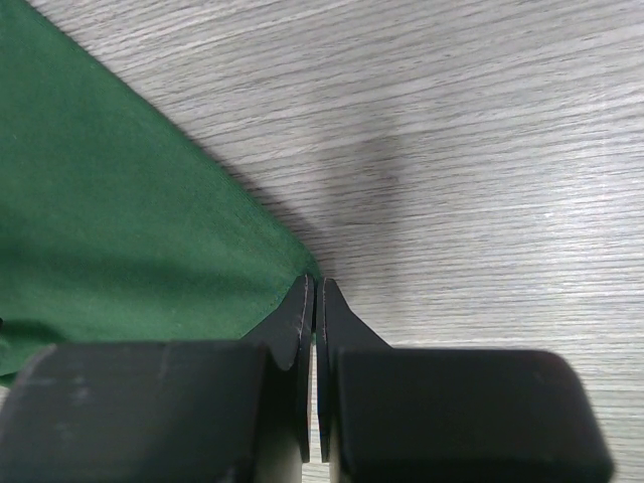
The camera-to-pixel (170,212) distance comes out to 172 mm.
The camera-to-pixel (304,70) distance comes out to 141 mm.
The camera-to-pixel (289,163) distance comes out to 153 mm.
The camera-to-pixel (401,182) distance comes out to 144 mm.
